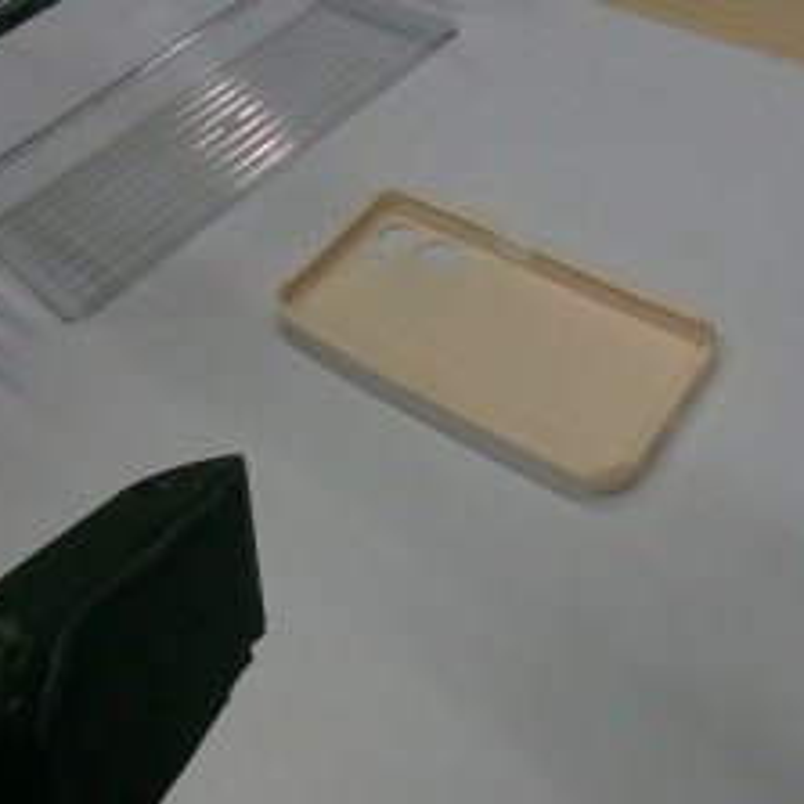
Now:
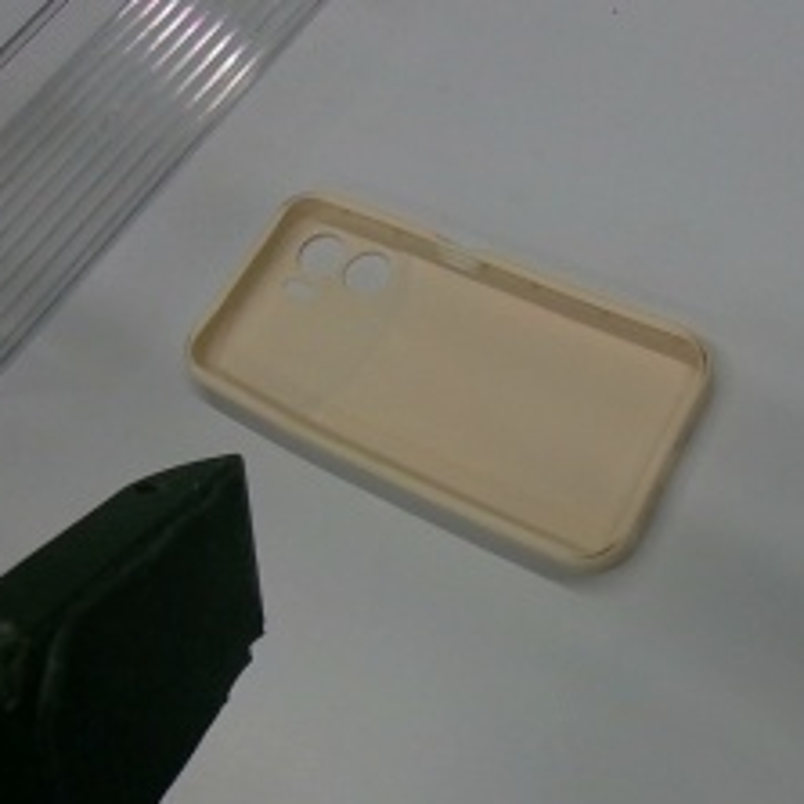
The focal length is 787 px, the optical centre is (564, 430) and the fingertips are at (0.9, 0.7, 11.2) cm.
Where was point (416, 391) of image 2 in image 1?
[466, 346]
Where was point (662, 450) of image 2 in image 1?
[670, 403]
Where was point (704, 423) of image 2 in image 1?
[709, 387]
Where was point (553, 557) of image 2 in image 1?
[569, 473]
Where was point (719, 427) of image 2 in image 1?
[722, 390]
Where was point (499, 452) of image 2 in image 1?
[531, 396]
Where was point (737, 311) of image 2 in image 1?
[741, 309]
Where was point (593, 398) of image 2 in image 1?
[615, 362]
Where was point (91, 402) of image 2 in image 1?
[184, 332]
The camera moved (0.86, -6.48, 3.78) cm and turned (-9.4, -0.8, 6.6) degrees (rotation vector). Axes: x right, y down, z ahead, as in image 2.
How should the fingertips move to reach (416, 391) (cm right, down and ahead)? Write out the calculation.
Match in image 1: (466, 346)
Lens distortion: small
Corrected for the turn = (466, 346) rotated by (9.4, 0.8, -6.6) degrees = (457, 224)
Parallax in y = 224 - 391 = -167 px
Pixels from centre = 224 - 430 = -206 px
Depth = (focal length * move down - pixels from centre * move ahead) / parallax = (787 * (-6.48) - (-206) * 3.78) / (-167) = (-5099.76 - (-778.68)) / (-167) = -4321.08 / (-167) = 25.9 cm
Right of the camera = (x - centre x) * depth / focal length = (416 - 564) * 25.9 / 787 = -4.9 cm
Down from the camera = (y - centre y) * depth / focal length = (391 - 430) * 25.9 / 787 = -1.3 cm
From the fingertips = (right, down, depth) - fingertips = (-4.9, -1.3, 25.9) - (0.9, 0.7, 11.2) = (-5.8, -2.0, 14.7) cm
Between the fingers? no
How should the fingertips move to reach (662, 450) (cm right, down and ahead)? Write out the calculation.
Match in image 1: (670, 403)
Lens distortion: small
Corrected for the turn = (670, 403) rotated by (9.4, 0.8, -6.6) degrees = (672, 259)
Parallax in y = 259 - 450 = -191 px
Pixels from centre = 259 - 430 = -171 px
Depth = (focal length * move down - pixels from centre * move ahead) / parallax = (787 * (-6.48) - (-171) * 3.78) / (-191) = (-5099.76 - (-646.38)) / (-191) = -4453.38 / (-191) = 23.3 cm
Right of the camera = (x - centre x) * depth / focal length = (662 - 564) * 23.3 / 787 = 2.9 cm
Down from the camera = (y - centre y) * depth / focal length = (450 - 430) * 23.3 / 787 = 0.6 cm
From the fingertips = (right, down, depth) - fingertips = (2.9, 0.6, 23.3) - (0.9, 0.7, 11.2) = (2.0, -0.1, 12.1) cm
Between the fingers? no
